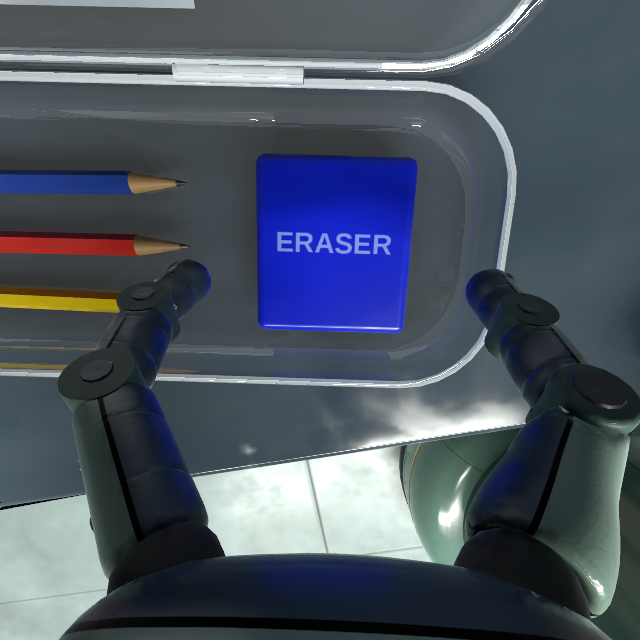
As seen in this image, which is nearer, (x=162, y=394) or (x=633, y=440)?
(x=162, y=394)

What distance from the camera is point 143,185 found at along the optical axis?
12.2 centimetres

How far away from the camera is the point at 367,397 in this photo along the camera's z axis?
5.93 inches

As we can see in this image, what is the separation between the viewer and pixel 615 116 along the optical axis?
124 mm

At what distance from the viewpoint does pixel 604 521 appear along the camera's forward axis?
4.1 centimetres

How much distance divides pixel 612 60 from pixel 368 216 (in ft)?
0.323

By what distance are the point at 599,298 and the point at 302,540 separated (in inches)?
32.40

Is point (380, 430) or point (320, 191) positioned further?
point (380, 430)

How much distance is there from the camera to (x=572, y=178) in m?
0.129

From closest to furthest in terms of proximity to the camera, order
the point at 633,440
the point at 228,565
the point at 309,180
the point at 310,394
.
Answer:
the point at 228,565 → the point at 309,180 → the point at 310,394 → the point at 633,440

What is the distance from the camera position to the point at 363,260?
115mm

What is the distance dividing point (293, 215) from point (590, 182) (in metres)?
0.108

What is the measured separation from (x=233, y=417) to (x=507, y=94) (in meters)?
0.158

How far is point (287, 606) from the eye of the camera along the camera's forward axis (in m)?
0.028

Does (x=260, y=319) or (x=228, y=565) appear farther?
(x=260, y=319)

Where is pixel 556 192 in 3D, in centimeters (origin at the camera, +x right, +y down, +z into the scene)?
(8.5, -4.6, 13.0)

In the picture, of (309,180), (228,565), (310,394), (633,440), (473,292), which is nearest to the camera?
(228,565)

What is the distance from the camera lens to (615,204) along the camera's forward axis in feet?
0.428

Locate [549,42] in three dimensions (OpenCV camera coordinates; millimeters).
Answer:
(76, -91, 119)

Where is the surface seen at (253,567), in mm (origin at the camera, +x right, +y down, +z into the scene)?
(-6, 23, 33)

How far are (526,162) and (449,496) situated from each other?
545 millimetres

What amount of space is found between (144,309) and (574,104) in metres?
0.150

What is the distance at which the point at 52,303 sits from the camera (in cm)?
13.2
